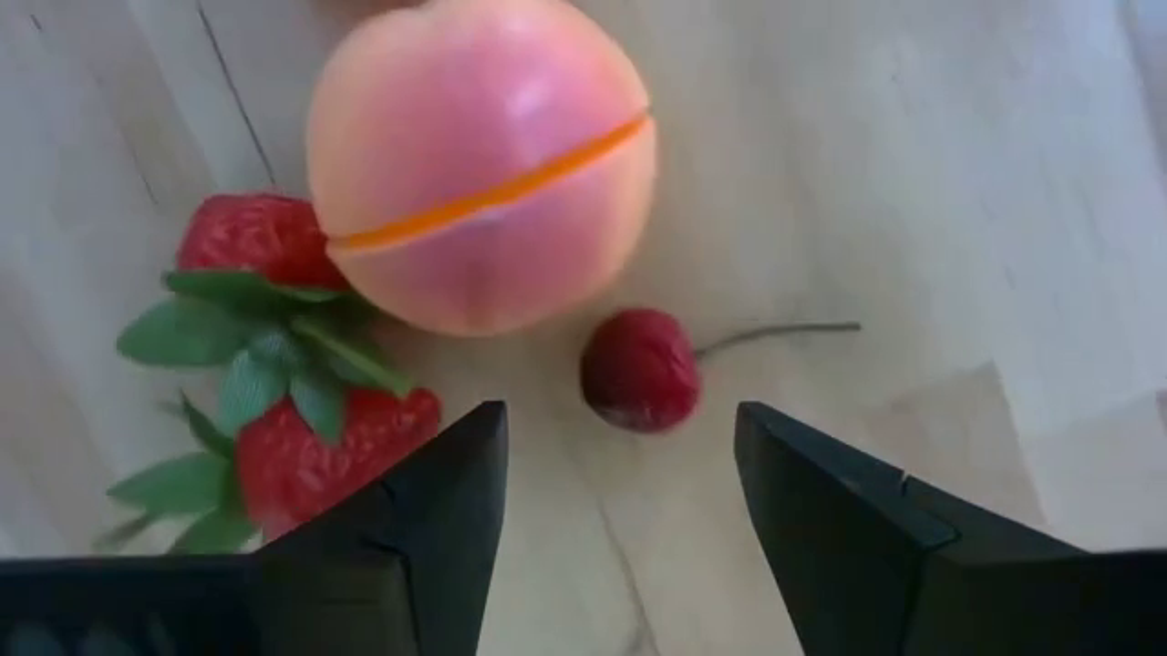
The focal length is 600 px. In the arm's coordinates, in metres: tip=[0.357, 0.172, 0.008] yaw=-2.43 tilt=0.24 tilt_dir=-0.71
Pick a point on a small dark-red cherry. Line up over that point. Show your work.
Small dark-red cherry: at (642, 370)
Where the gripper would land: (637, 426)
Offset right in the picture ≈ 0.001 m
Offset up in the picture ≈ 0.010 m
Picture right, in the arm's axes = (cos(yaw), sin(yaw)) = (cos(-2.43), sin(-2.43)) = (-0.757, -0.653)
Picture up, in the arm's axes = (-sin(yaw), cos(yaw)) = (0.653, -0.757)
Move = offset right × picture right + offset up × picture up = 0.001 × (-0.757, -0.653) + 0.010 × (0.653, -0.757) = (0.006, -0.008) m
Goal = tip + move = (0.357, 0.172) + (0.006, -0.008) = (0.363, 0.164) m
Length of the move = √(0.006² + (-0.008)²) = 0.010 m
Lined up before moving (within 0.02 m)? 0.010 < 0.02, so yes
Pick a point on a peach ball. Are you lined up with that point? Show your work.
Peach ball: at (478, 163)
Where the gripper would land: (637, 426)
Offset right in the picture ≈ -0.022 m
Offset up in the picture ≈ 0.042 m
Picture right, in the arm's axes = (cos(yaw), sin(yaw)) = (cos(-2.43), sin(-2.43)) = (-0.757, -0.653)
Picture up, in the arm's axes = (-sin(yaw), cos(yaw)) = (0.653, -0.757)
Move = offset right × picture right + offset up × picture up = -0.022 × (-0.757, -0.653) + 0.042 × (0.653, -0.757) = (0.044, -0.017) m
Goal = tip + move = (0.357, 0.172) + (0.044, -0.017) = (0.401, 0.155) m
Length of the move = √(0.044² + (-0.017)²) = 0.047 m
Lined up (within 0.02 m)? 0.047 ≥ 0.02, so no
